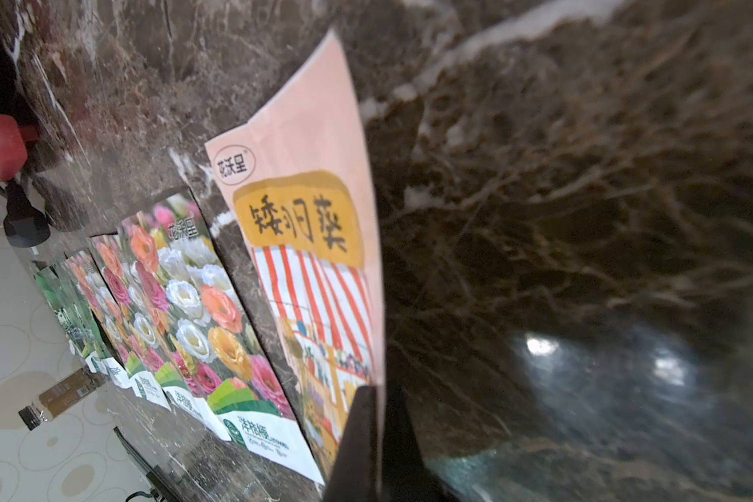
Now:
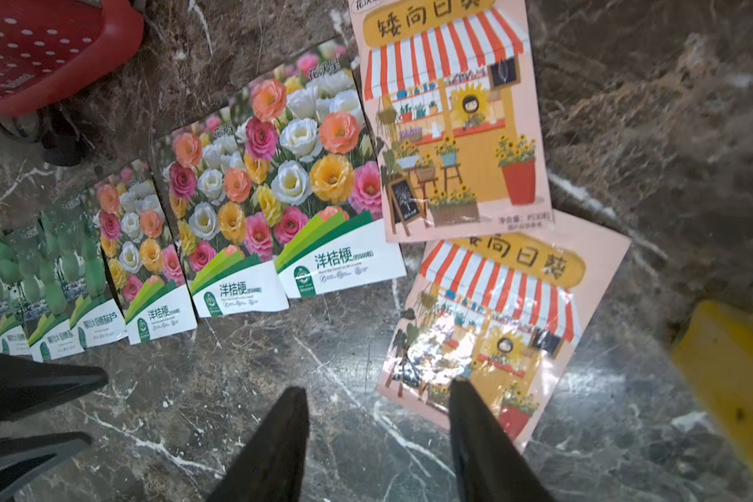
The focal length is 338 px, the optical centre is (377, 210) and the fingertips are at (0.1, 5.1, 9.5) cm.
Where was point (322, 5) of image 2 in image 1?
[158, 138]
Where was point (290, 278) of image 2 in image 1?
[222, 423]
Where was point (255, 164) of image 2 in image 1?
[155, 311]
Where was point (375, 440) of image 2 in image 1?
out of view
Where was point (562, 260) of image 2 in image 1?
out of view
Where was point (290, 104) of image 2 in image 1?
[162, 262]
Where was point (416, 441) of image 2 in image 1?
out of view
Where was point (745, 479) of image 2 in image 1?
out of view
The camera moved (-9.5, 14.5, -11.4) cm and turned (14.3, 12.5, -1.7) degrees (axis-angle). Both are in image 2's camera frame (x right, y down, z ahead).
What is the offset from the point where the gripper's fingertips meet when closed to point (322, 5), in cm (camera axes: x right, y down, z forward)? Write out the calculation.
Match in image 1: (158, 138)
Lens distortion: small
Corrected for the turn = (158, 138) rotated by (-14.3, -12.5, 1.7) degrees = (44, 210)
Shift in x = 44 − 322 = -278 px
Pixels from centre = 44 − 377 = -333 px
Depth = (focal length × move right − pixels from centre × move ahead) / shift = (338 × (-9.5) − (-333) × (-11.4)) / (-278) = (-3211 − 3796.2) / (-278) = -7007.2 / (-278) = 25.2 cm
Right of the camera ≈ -4.1 cm
Down from the camera ≈ -14.3 cm
Offset = (right, down, depth) − fingertips = (-4.1, -14.3, 25.2) − (0.1, 5.1, 9.5) = (-4.2, -19.4, 15.7) cm
Between the fingers? no
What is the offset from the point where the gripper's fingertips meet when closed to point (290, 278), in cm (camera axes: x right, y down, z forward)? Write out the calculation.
Match in image 1: (222, 423)
Lens distortion: small
Corrected for the turn = (222, 423) rotated by (-14.3, -12.5, 1.7) degrees = (52, 613)
Shift in y = 613 − 278 = 335 px
Pixels from centre = 613 − 210 = 403 px
Depth = (focal length × move down − pixels from centre × move ahead) / shift = (338 × 14.5 − 403 × (-11.4)) / 335 = (4901 − (-4594.2)) / 335 = 9495.2 / 335 = 28.3 cm
Right of the camera ≈ -7.3 cm
Down from the camera ≈ 5.4 cm
Offset = (right, down, depth) − fingertips = (-7.3, 5.4, 28.3) − (0.1, 5.1, 9.5) = (-7.4, 0.3, 18.8) cm
Between the fingers? no
